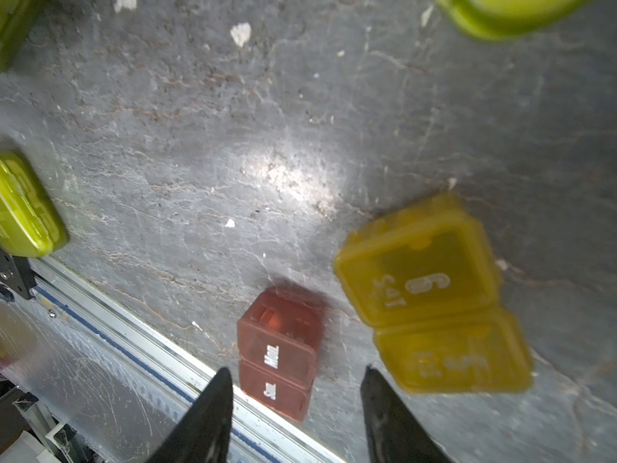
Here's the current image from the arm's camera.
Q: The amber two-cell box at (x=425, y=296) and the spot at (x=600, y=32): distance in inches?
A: 2.7
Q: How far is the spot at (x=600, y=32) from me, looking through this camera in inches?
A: 2.3
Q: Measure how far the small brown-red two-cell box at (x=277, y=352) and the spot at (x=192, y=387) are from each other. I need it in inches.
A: 6.1
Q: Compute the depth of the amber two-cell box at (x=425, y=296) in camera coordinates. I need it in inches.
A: 3.1
